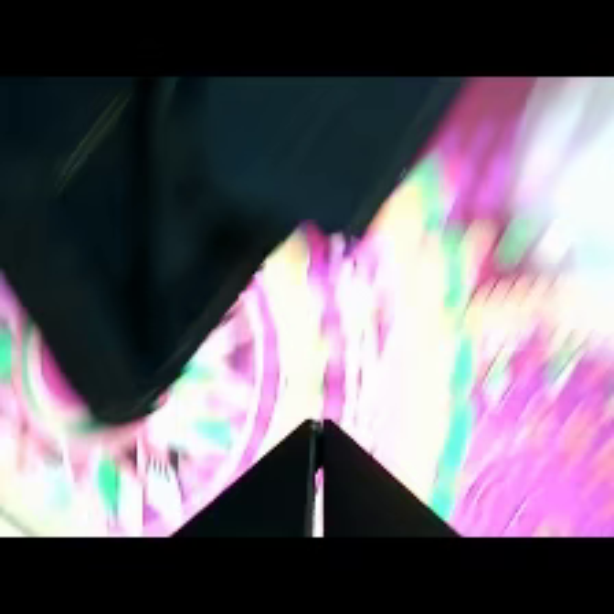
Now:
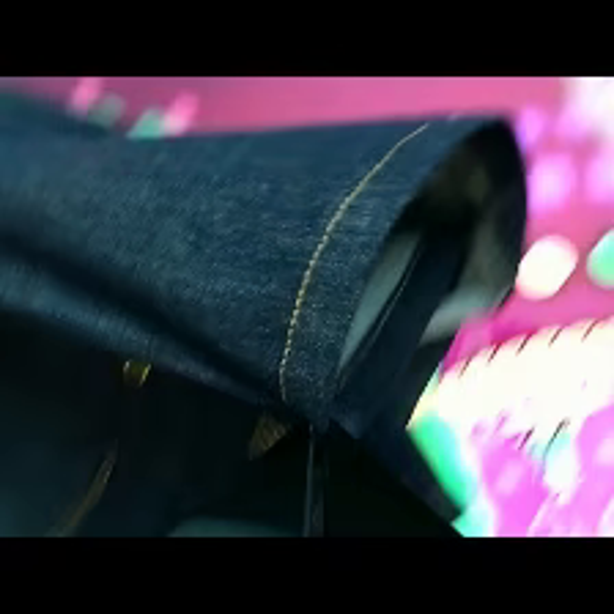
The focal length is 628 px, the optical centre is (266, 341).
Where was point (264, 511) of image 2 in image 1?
on the gripper
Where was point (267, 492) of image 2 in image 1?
on the gripper
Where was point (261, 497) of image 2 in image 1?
on the gripper
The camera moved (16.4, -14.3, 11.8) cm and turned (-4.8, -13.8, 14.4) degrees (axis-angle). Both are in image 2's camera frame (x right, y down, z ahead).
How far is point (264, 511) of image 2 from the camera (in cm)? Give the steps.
Match in image 1: it moves with the camera, so can't triangulate
Estimated depth ≈ 11.2 cm
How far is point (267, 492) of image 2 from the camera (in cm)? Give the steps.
Match in image 1: it moves with the camera, so can't triangulate
Estimated depth ≈ 12.0 cm
